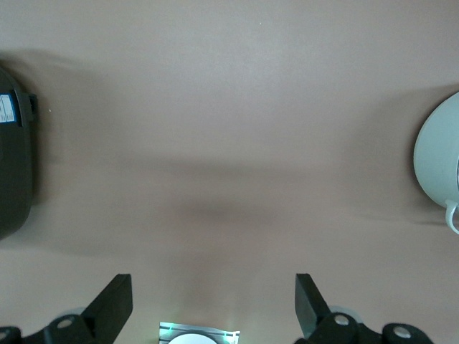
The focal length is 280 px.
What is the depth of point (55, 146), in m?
0.564
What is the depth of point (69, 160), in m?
0.571
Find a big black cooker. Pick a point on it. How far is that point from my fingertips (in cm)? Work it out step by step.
Where the fingertips would meet: at (214, 280), depth ~ 16.4 cm
Big black cooker: at (13, 180), depth ~ 50.0 cm
Ahead = object depth - fingertip depth = 50.0 - 16.4 = 33.6 cm
Right of the fingertips ~ -38.7 cm
Down from the fingertips ~ -5.3 cm
Distance = sqrt(ahead**2 + right**2 + down**2) = sqrt(33.6**2 + (-38.7)**2 + (-5.3)**2) = 51.5 cm
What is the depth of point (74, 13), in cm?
49.4
